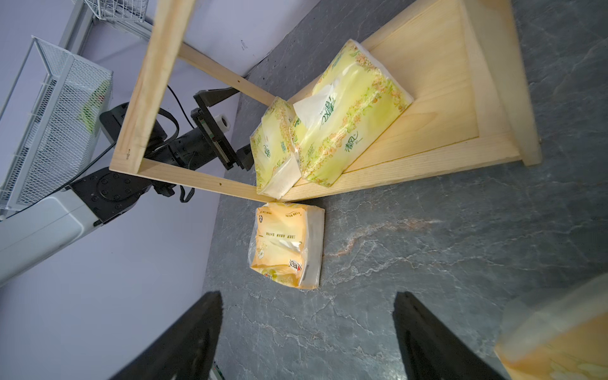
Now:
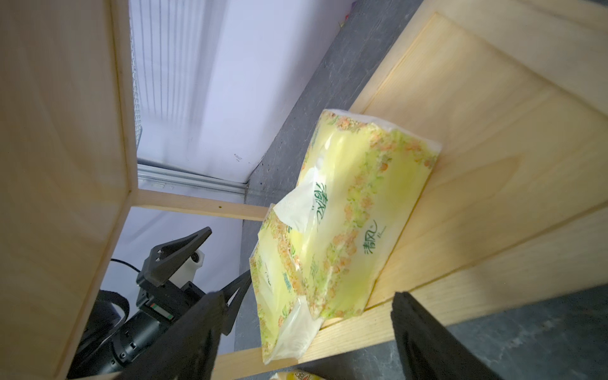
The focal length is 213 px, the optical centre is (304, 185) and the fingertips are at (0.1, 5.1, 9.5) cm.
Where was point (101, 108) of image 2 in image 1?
out of view
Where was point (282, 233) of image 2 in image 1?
[285, 116]
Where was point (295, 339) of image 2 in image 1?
[280, 182]
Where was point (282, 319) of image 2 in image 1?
[276, 167]
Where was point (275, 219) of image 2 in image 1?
[280, 108]
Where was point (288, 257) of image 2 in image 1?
[288, 132]
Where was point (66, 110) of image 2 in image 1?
out of view
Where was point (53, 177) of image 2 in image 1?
out of view
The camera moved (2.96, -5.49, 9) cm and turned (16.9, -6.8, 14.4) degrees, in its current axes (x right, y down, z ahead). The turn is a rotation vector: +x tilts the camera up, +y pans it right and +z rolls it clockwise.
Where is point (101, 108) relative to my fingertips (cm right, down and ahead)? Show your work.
Same point in image 1: out of view, so can't triangulate
Depth by eye ≈ 14.9 cm
Right of the camera ≈ -14.3 cm
Down from the camera ≈ -5.0 cm
From the fingertips = (right, down, depth) - fingertips = (-14.3, -5.0, 14.9) - (0.1, 5.1, 9.5) = (-14.4, -10.1, 5.4) cm
Between the fingers? no
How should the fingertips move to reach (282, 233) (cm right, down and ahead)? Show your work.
Same point in image 1: (285, 116)
Lens distortion: small, but non-square pixels can throw off triangulation
Depth by eye ≈ 21.2 cm
Right of the camera ≈ -2.2 cm
Down from the camera ≈ 4.4 cm
From the fingertips = (right, down, depth) - fingertips = (-2.2, 4.4, 21.2) - (0.1, 5.1, 9.5) = (-2.3, -0.7, 11.7) cm
Between the fingers? no
